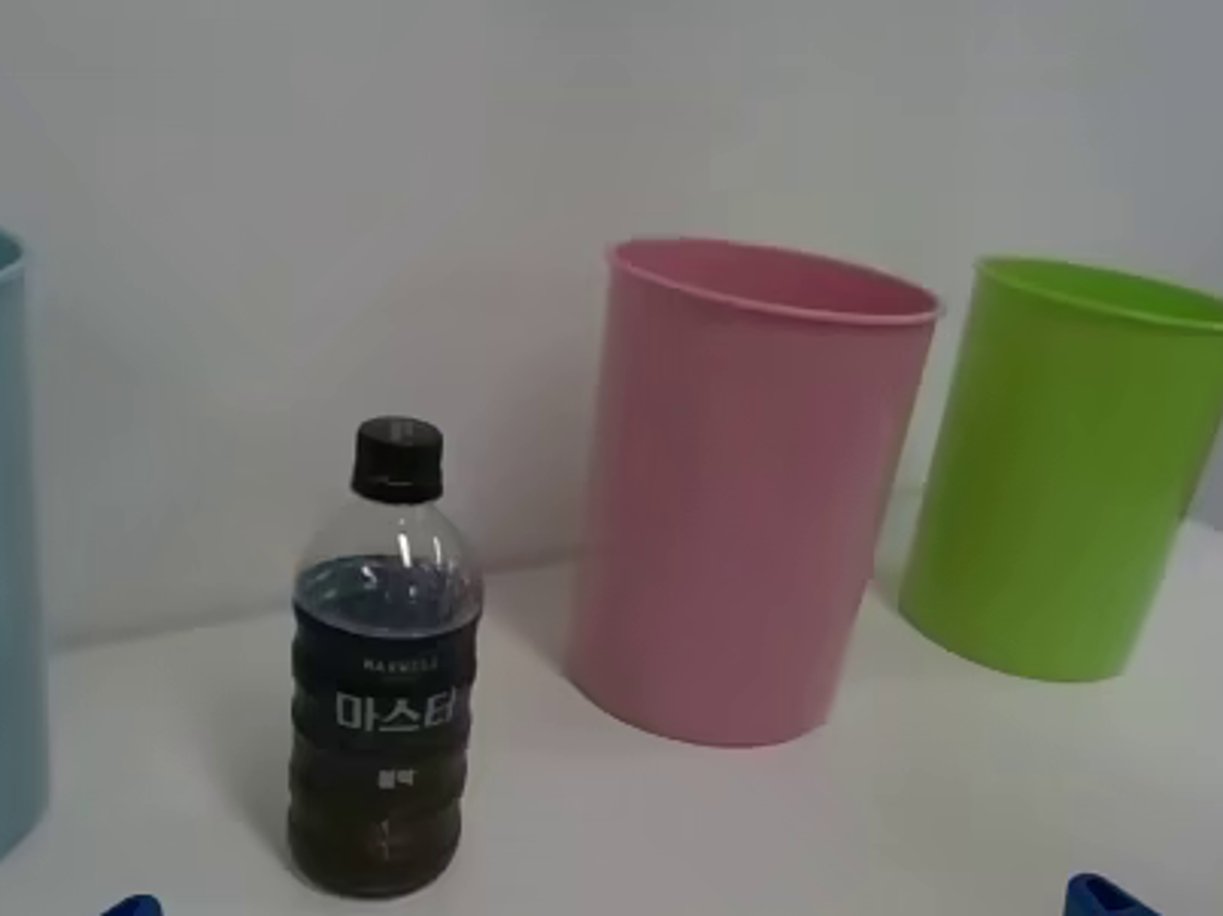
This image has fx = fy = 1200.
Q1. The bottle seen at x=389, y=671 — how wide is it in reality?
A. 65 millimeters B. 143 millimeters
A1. A.

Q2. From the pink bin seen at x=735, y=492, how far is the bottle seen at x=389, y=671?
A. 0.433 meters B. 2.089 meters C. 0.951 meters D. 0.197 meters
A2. D.

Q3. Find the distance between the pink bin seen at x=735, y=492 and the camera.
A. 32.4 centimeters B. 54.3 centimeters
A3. B.

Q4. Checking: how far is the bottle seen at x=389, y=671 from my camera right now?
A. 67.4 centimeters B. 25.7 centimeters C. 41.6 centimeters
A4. C.

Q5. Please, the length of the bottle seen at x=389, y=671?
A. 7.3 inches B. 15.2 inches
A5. A.

